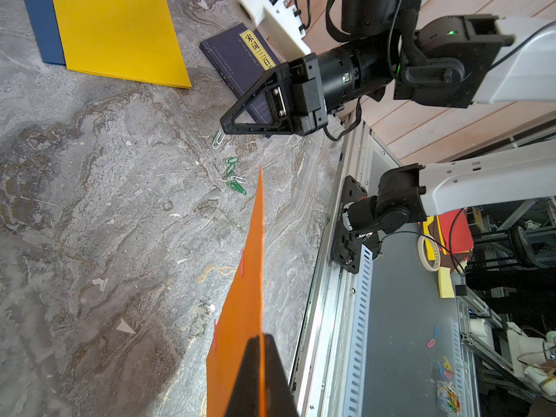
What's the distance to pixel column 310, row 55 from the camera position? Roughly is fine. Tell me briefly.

0.23 m or so.

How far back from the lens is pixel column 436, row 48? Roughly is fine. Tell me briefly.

Depth: 0.24 m.

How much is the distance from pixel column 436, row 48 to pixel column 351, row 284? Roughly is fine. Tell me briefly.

Best guess: 0.34 m.

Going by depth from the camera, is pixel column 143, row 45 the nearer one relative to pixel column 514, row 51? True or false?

false

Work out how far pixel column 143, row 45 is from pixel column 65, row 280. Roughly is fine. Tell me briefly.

0.30 m

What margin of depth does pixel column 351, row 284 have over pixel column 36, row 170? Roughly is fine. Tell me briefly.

Roughly 0.23 m.

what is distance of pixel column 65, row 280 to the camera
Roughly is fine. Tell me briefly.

Looks like 0.20 m.

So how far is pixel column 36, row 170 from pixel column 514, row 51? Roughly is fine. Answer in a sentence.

It's about 0.46 m.

